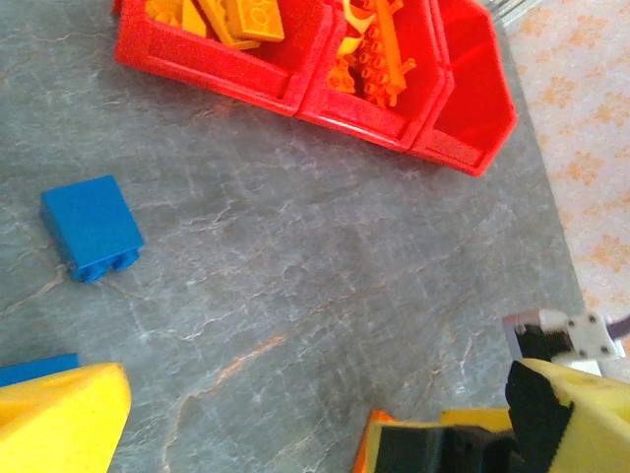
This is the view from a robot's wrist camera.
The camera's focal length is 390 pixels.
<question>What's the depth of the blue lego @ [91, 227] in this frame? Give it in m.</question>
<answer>around 0.180 meters</answer>
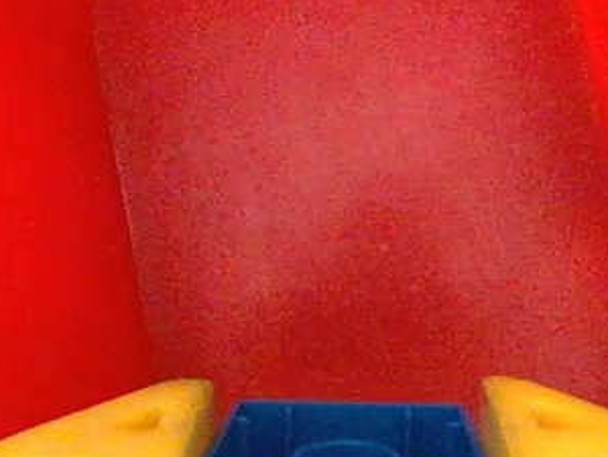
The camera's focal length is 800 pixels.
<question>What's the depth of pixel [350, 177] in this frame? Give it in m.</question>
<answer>around 0.161 meters</answer>
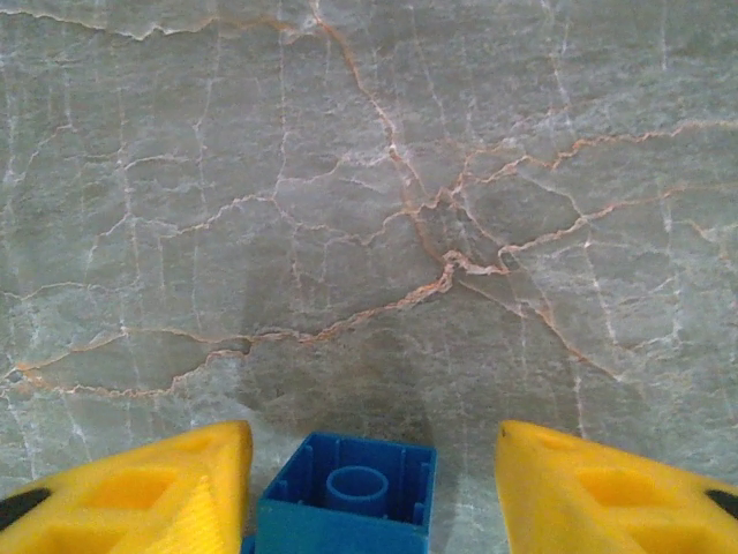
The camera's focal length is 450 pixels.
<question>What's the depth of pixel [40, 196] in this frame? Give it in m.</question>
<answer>around 0.124 meters</answer>
